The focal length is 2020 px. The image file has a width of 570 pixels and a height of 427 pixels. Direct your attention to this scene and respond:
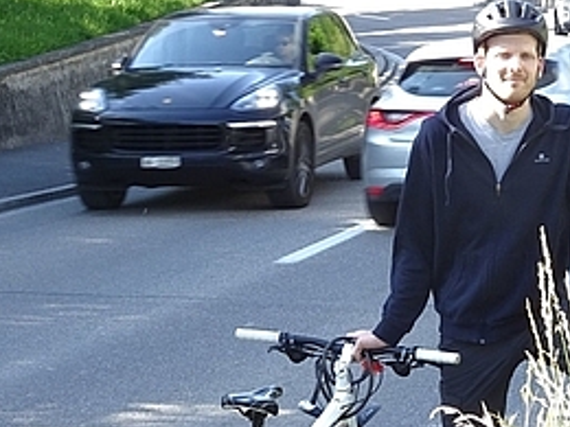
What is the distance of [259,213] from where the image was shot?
17.2m

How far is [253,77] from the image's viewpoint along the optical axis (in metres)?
17.7

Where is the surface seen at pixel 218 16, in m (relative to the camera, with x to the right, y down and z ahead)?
(-0.64, -1.89, 19.36)

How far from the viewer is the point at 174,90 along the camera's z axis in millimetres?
17458

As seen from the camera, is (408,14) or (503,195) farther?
(408,14)

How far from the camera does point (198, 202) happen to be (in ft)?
59.8

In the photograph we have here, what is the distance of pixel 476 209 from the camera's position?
5.26 meters

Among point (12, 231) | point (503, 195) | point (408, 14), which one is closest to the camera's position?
point (503, 195)

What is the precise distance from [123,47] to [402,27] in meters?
26.7

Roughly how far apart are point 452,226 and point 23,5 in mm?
25364

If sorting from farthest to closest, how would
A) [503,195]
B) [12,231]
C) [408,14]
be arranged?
1. [408,14]
2. [12,231]
3. [503,195]

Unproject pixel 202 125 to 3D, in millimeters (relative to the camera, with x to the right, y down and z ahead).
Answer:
(-685, -734, 16974)

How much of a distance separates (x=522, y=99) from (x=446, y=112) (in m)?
0.25

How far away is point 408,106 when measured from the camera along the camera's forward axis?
15833mm

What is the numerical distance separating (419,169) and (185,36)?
13908 mm

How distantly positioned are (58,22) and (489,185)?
79.2 feet

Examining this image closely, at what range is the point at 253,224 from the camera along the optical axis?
16363 mm

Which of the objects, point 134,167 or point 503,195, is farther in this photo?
point 134,167

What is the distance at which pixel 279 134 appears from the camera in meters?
17.0

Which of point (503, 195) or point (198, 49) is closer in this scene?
point (503, 195)

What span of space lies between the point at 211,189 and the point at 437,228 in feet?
46.1

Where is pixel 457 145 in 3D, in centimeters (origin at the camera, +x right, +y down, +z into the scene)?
(45, -18, 525)

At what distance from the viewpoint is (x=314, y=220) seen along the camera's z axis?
16573 millimetres
